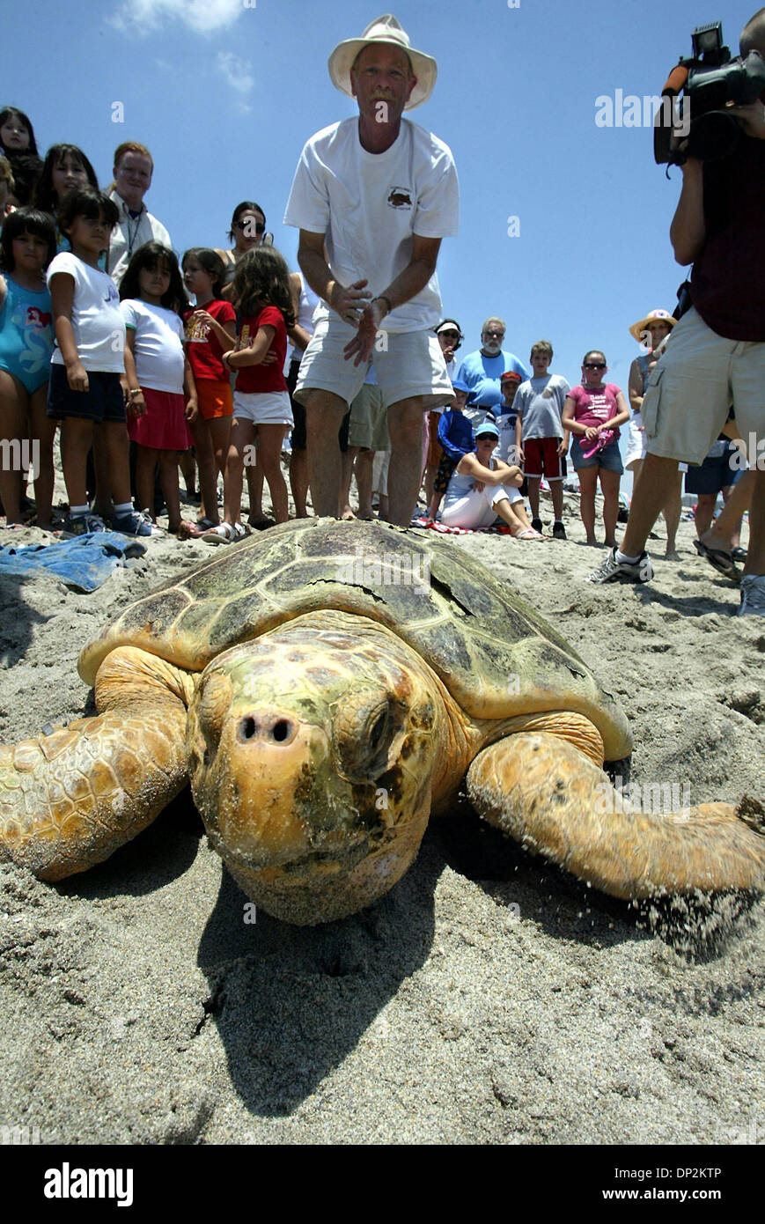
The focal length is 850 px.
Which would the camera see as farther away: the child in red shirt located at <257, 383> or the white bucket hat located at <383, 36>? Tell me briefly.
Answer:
Farther: the child in red shirt
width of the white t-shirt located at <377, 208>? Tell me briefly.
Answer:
1.9 feet
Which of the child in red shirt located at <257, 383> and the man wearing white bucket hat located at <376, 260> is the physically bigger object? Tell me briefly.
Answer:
I think the man wearing white bucket hat.
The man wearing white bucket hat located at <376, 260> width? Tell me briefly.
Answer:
About 1.4 feet.
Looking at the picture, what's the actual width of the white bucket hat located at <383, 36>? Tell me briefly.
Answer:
Probably around 1.1 feet.
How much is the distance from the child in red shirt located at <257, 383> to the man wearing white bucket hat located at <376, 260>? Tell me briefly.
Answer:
Roughly 3.6 feet in a straight line.
